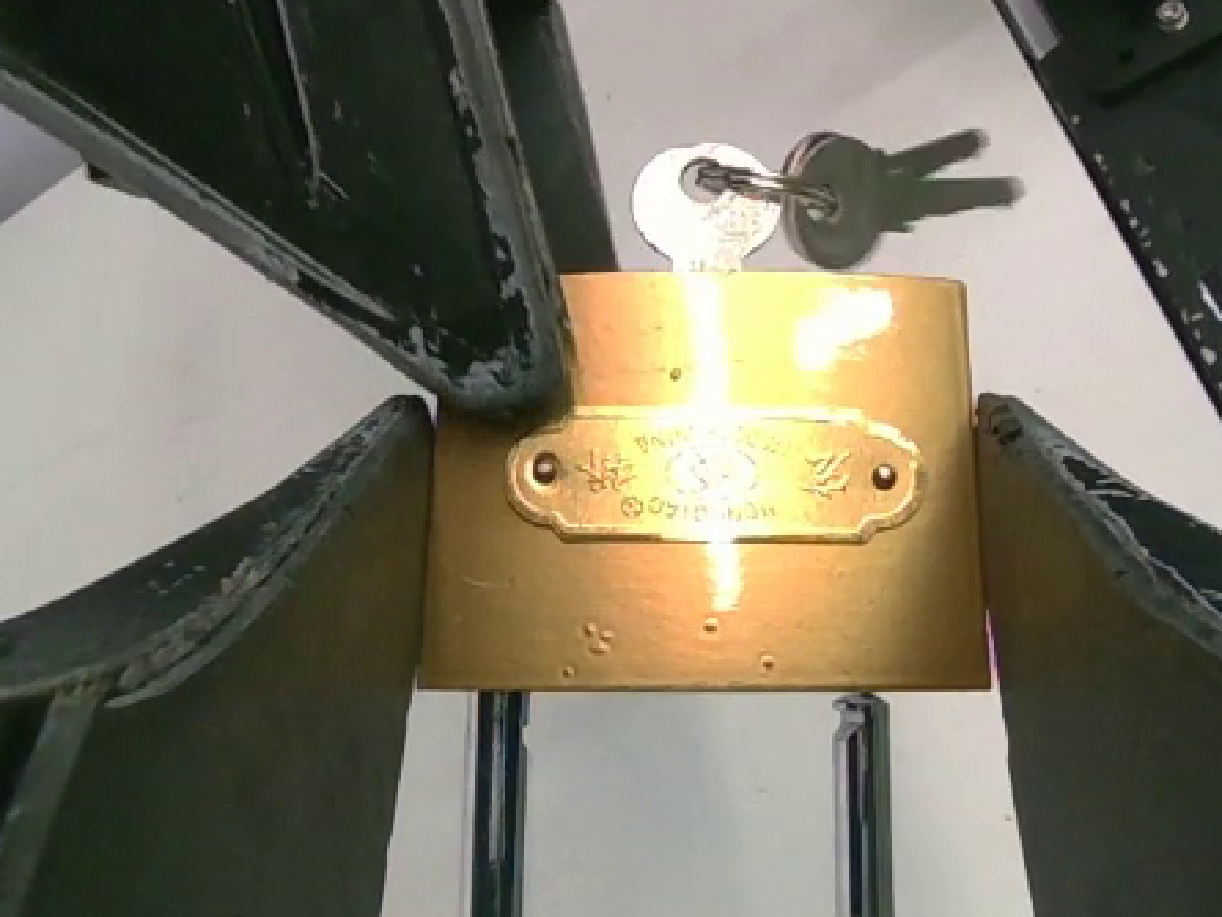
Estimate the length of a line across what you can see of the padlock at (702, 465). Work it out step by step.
Physical span ~ 4.8 cm
Edges: (701, 275), (704, 687)
Span in pixels = sqrt((704 - 701)**2 + (687 - 275)**2) = 412 px
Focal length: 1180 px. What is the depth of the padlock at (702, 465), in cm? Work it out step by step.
Depth = focal length * physical span / span in pixels = 1180 * 4.8 / 412 = 13.7 cm
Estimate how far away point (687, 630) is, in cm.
13.4
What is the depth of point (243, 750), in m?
0.082
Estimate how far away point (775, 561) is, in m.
0.136
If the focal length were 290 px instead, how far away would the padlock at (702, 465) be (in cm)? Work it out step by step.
Depth = focal length * physical span / span in pixels = 290 * 4.8 / 412 = 3.4 cm
